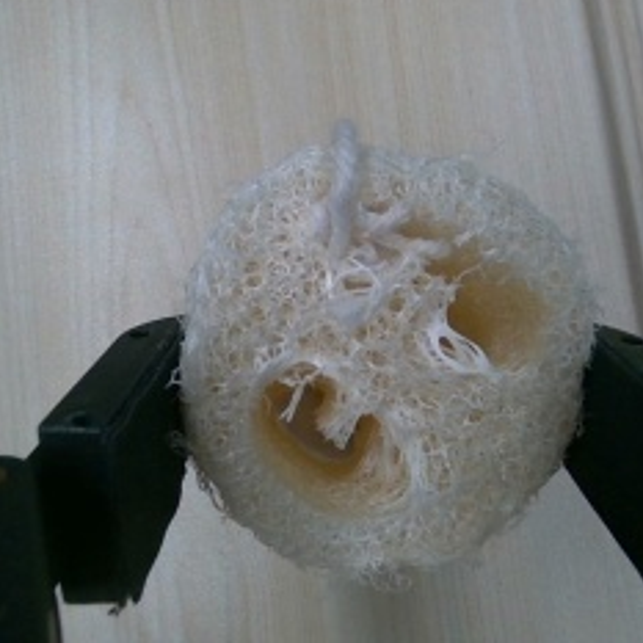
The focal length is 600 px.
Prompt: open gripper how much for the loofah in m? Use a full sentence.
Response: A grasp on the loofah requires a jaw opening of about 0.048 meters.

